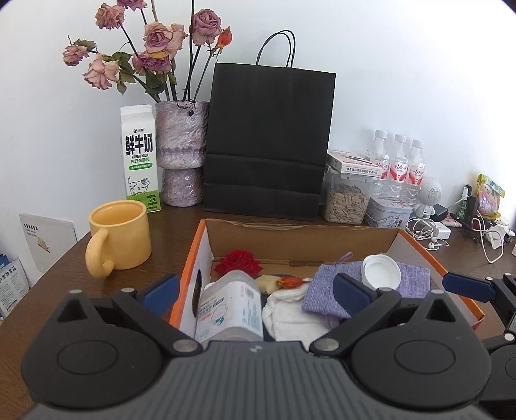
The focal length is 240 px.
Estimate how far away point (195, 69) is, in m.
0.492
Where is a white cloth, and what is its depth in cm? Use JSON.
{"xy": [290, 311], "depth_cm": 21.7}
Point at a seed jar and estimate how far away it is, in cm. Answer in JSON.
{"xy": [347, 200], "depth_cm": 50.6}
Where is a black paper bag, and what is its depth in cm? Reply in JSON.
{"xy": [267, 142], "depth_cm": 47.7}
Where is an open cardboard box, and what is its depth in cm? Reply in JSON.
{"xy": [395, 238], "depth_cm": 36.5}
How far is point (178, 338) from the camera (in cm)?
6.1
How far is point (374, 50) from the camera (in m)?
0.464
